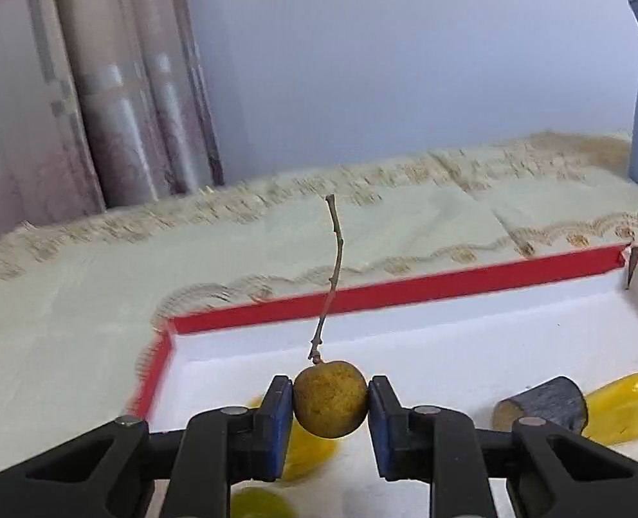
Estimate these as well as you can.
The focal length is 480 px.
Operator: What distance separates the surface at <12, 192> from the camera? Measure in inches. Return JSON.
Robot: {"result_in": 27.7}
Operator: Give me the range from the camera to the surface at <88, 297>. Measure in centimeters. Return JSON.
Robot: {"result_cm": 39.3}
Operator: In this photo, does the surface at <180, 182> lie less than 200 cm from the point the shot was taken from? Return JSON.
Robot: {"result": true}
